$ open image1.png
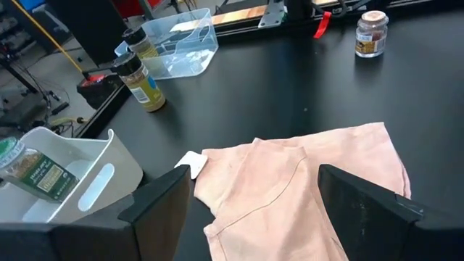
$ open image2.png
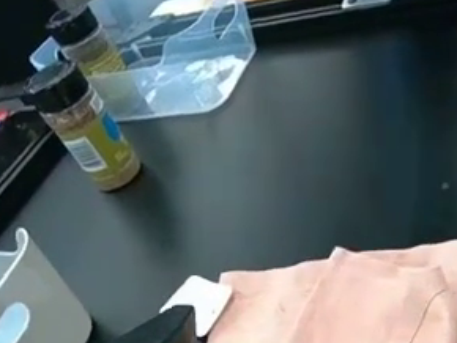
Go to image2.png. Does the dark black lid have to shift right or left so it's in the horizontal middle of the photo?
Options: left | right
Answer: right
